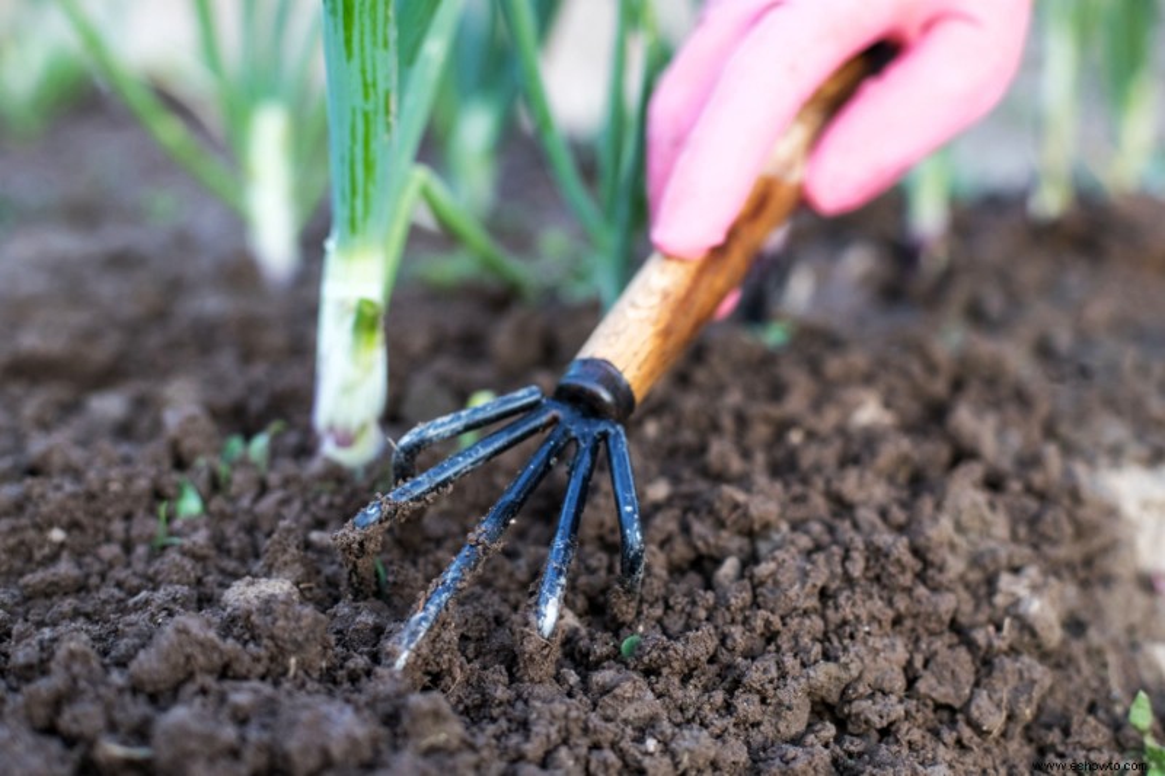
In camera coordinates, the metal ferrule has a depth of 0.49 metres.
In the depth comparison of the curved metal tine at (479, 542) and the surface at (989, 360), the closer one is the curved metal tine at (479, 542).
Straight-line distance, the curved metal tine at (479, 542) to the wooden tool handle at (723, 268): 0.13 metres.
